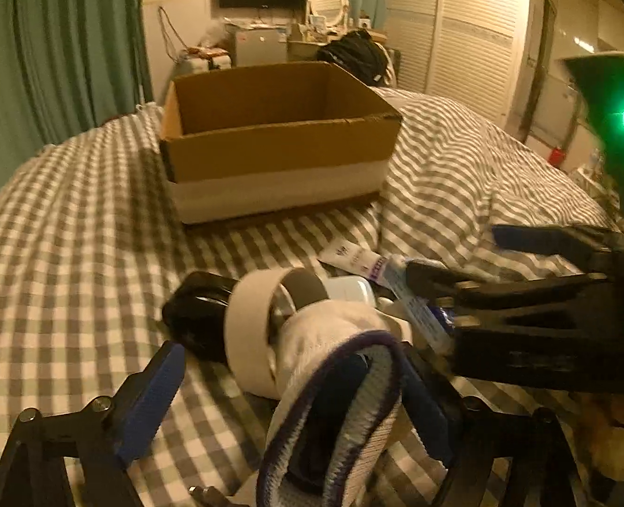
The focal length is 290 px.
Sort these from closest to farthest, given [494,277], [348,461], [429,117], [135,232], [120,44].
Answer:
[348,461]
[494,277]
[135,232]
[429,117]
[120,44]

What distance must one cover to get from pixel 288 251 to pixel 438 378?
189 mm

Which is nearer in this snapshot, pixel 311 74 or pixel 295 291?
pixel 295 291

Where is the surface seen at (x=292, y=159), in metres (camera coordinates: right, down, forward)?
(-0.015, -0.077, 0.226)

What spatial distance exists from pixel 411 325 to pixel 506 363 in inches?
3.51

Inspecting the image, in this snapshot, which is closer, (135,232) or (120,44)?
(135,232)

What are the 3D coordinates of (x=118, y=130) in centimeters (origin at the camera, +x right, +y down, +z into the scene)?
(-30.3, -20.3, 35.4)

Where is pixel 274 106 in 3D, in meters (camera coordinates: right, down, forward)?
(-0.048, -0.203, 0.360)

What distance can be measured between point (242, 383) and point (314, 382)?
8.7 centimetres

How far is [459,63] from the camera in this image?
6.013ft

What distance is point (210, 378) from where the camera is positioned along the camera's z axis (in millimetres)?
161

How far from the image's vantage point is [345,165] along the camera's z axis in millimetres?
252

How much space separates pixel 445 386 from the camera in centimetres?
7.9

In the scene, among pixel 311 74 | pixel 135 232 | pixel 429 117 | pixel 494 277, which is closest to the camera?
pixel 494 277

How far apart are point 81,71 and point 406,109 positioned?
214.9cm

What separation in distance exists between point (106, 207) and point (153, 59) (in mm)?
2044

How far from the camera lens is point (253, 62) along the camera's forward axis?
5.217 feet

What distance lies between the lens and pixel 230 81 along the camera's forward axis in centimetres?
30.7

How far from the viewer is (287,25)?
1.794m

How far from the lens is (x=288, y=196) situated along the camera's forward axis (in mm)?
259

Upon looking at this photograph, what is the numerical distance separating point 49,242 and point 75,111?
2151 mm

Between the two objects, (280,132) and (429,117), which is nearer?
(280,132)

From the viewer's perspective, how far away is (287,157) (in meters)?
0.223
